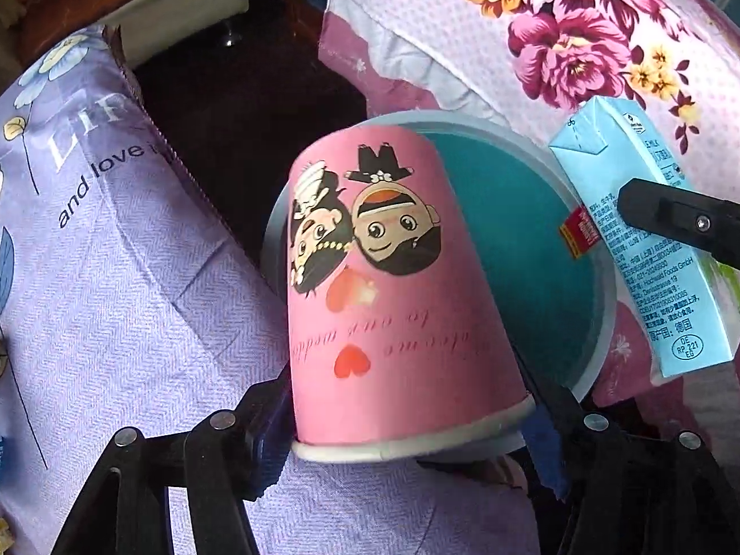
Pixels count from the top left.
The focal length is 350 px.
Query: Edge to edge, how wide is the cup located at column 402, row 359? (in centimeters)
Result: roughly 5.4 centimeters
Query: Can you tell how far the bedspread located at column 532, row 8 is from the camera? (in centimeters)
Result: roughly 25.7 centimeters
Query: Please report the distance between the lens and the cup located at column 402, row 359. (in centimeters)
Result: roughly 7.2 centimeters
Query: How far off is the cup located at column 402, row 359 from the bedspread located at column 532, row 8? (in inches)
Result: roughly 13.7 inches
